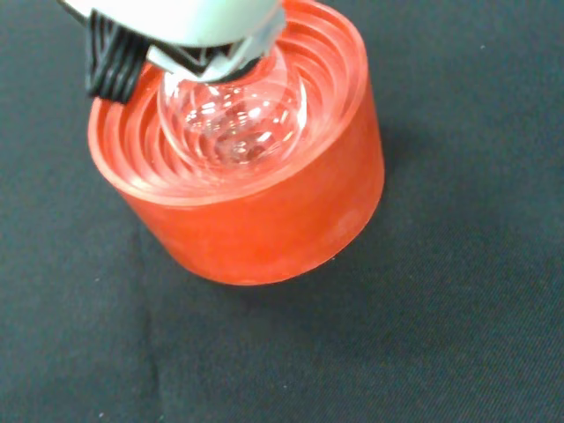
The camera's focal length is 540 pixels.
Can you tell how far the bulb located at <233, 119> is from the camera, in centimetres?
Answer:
17.5
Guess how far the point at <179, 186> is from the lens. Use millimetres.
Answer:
171
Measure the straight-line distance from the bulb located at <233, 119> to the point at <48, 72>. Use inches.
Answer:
6.8
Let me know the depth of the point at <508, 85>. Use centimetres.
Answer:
21.2
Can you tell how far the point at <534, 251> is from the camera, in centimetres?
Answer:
17.0
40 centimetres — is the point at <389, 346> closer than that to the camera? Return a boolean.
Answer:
true
